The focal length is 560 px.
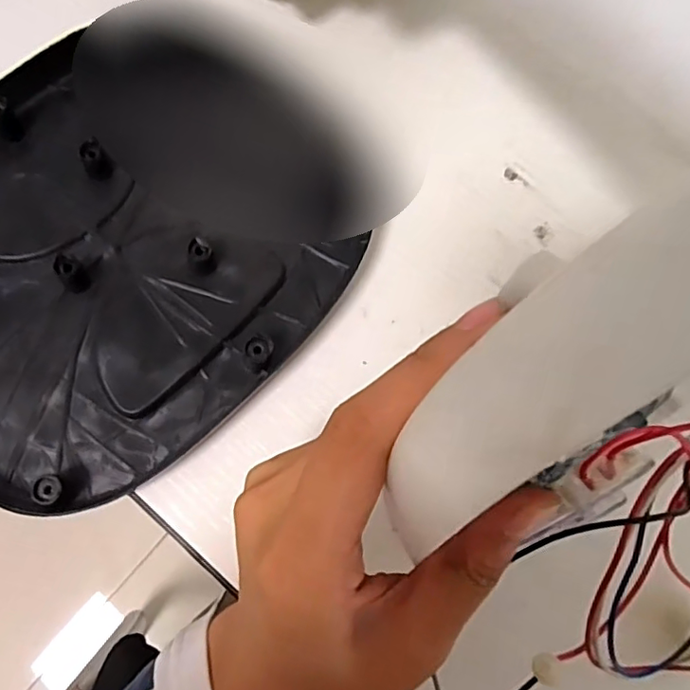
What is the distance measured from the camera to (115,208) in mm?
251

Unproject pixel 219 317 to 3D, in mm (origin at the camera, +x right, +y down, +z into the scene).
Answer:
(-57, -12, 239)

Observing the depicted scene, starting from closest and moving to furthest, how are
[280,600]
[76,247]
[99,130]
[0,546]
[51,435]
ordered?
[280,600] → [51,435] → [76,247] → [99,130] → [0,546]

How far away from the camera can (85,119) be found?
261 mm

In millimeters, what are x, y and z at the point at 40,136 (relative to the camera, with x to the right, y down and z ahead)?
(-150, -103, 255)

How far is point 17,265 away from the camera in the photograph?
232 millimetres

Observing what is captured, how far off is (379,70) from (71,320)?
0.644 feet

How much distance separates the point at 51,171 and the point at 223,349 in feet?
0.40

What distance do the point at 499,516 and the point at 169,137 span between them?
230 millimetres

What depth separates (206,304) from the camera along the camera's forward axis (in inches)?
9.48

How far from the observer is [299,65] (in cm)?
28.6

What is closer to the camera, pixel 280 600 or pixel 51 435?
pixel 280 600

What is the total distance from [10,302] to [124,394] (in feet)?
0.23

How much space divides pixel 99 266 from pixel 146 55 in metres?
0.12

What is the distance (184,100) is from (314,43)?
0.247 ft

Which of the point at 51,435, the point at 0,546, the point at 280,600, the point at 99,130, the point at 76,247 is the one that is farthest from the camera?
the point at 0,546

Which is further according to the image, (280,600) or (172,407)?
(172,407)

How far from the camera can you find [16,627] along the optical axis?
1243 millimetres

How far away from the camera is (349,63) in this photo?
0.29 metres

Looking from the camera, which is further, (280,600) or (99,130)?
(99,130)

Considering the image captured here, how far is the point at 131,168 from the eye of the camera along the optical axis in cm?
25.9

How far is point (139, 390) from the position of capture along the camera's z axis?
225 mm

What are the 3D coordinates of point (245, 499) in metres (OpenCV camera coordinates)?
(-0.028, 0.042, 0.148)
